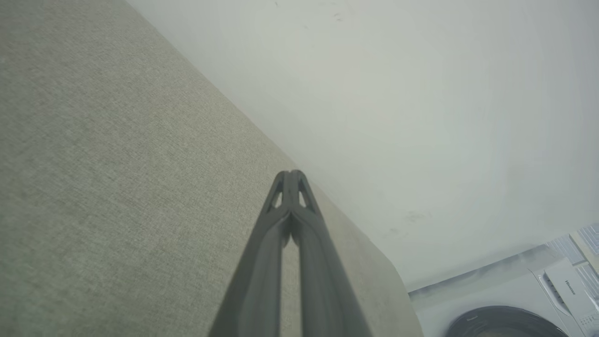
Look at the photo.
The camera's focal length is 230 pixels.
The point at column 479, row 191 has a depth from the camera of 77.6 cm.
The point at column 155, row 106 is at a depth of 24.7 cm.
In camera coordinates, the point at column 386, row 38 has a depth of 54.2 cm.
